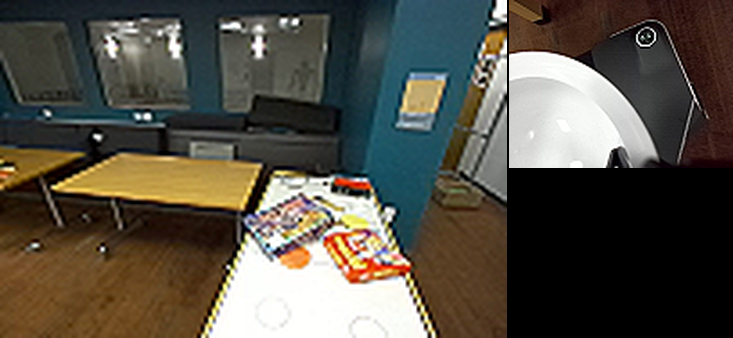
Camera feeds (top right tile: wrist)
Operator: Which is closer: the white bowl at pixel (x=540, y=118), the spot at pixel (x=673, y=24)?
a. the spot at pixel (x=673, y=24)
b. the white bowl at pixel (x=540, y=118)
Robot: b.
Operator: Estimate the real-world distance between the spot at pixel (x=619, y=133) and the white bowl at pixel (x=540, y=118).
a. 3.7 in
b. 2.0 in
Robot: a.
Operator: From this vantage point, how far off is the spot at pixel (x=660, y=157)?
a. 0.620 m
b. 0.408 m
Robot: b.
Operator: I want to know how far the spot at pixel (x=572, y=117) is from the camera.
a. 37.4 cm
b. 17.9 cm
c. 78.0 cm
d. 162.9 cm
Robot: b.
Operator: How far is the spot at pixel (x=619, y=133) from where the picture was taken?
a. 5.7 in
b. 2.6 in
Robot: a.
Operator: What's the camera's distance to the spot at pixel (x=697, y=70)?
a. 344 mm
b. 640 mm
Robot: b.
